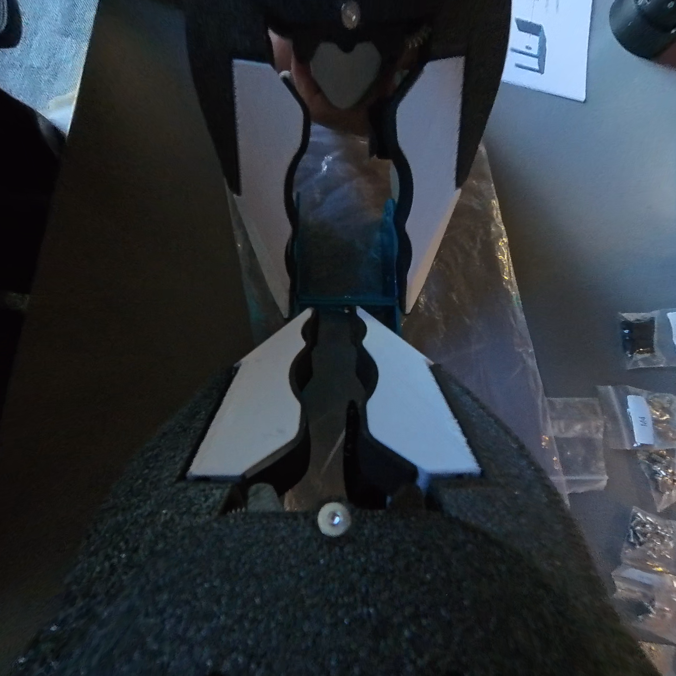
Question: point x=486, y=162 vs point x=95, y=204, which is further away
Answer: The more distant is point x=486, y=162.

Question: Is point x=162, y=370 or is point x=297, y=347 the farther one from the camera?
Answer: That's point x=162, y=370.

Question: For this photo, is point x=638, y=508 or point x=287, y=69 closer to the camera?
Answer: Point x=287, y=69, I think.

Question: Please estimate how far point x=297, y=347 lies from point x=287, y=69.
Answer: I get 11.9 centimeters.

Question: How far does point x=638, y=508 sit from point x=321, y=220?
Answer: Approximately 27.7 centimeters.

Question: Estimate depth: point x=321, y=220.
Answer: Around 18.0 centimeters.

